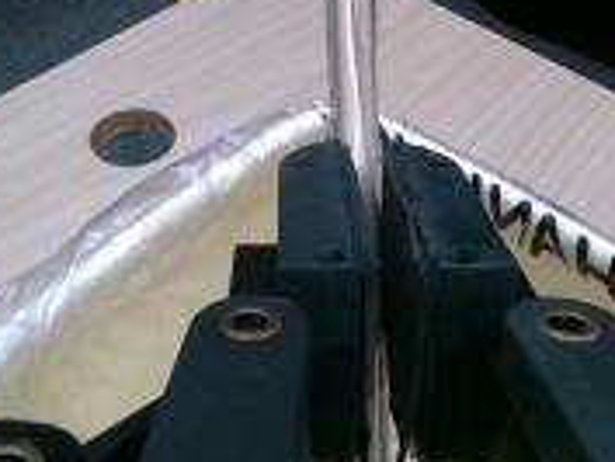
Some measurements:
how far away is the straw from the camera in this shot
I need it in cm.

12.8 centimetres

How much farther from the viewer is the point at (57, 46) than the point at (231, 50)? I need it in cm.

96.8 centimetres

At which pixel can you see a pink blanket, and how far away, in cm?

not in the image

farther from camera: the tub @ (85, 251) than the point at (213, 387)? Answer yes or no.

yes

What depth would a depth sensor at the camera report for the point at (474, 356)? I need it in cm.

8.2 centimetres

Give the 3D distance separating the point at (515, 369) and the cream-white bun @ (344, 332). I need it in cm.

not in the image

